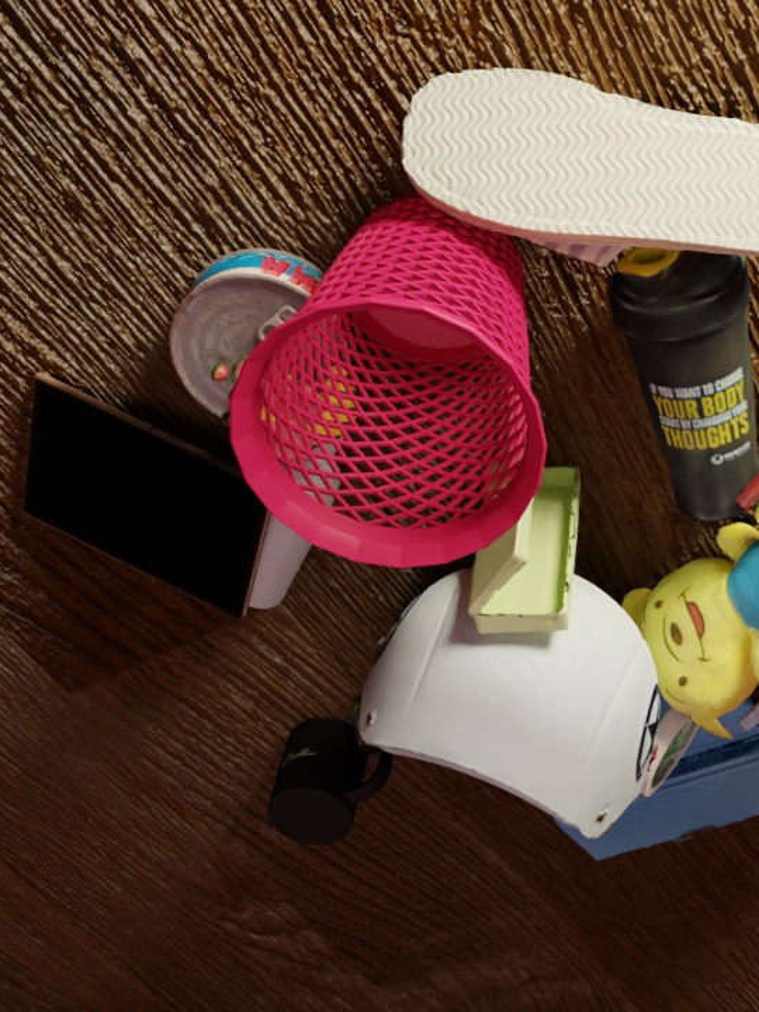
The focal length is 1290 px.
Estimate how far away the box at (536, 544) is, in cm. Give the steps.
Edges: (545, 467), (527, 633)
Physical size ≈ 12.2 cm
Apparent size = √((545 - 527)² + (633 - 467)²) = 167 px
Depth = focal length · physical size / apparent size = 1290 · 12.2 / 167 = 94.2 cm
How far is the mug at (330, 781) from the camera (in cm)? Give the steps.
Edges: (356, 728), (277, 830)
Physical size ≈ 11.9 cm
Apparent size = √((356 - 277)² + (830 - 728)²) = 129 px
Depth = focal length · physical size / apparent size = 1290 · 11.9 / 129 = 119.0 cm
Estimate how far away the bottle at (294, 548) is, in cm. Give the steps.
Edges: (334, 443), (248, 608)
Physical size ≈ 14.8 cm
Apparent size = √((334 - 248)² + (608 - 443)²) = 186 px
Depth = focal length · physical size / apparent size = 1290 · 14.8 / 186 = 102.6 cm
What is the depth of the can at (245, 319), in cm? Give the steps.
Edges: (290, 253), (189, 395)
Physical size ≈ 12.8 cm
Apparent size = √((290 - 189)² + (395 - 253)²) = 174 px
Depth = focal length · physical size / apparent size = 1290 · 12.8 / 174 = 94.9 cm
